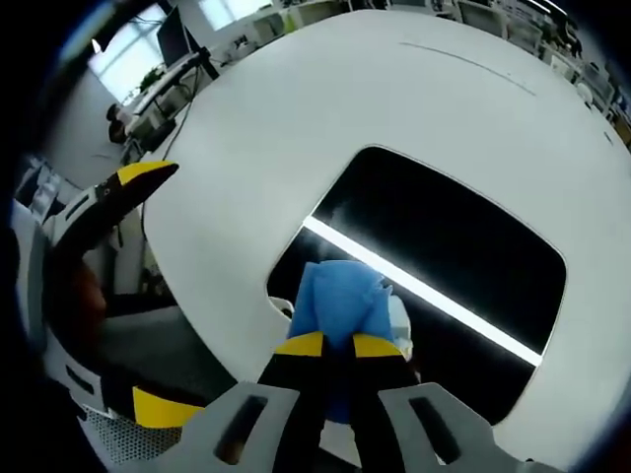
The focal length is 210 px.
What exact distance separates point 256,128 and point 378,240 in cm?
21.3

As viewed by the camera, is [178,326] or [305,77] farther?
[305,77]

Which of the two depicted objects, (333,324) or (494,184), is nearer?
(333,324)

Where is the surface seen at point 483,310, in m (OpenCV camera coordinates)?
(0.107, 0.049, 0.107)

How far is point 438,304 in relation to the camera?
0.389 feet

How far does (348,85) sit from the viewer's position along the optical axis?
0.225m

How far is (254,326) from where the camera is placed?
14.7 centimetres

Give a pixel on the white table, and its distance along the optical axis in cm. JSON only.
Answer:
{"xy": [325, 119], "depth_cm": 20.6}

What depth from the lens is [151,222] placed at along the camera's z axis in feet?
0.765

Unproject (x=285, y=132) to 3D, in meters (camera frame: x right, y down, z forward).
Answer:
(-0.049, -0.124, 0.213)

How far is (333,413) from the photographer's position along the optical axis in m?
0.086

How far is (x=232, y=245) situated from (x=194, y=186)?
0.403 feet

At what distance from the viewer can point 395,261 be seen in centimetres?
13.5

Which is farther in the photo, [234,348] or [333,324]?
[234,348]

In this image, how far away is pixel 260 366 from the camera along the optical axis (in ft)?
0.444

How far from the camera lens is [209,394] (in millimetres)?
123

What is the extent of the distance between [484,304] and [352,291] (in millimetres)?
98

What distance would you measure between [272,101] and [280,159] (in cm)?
13.4
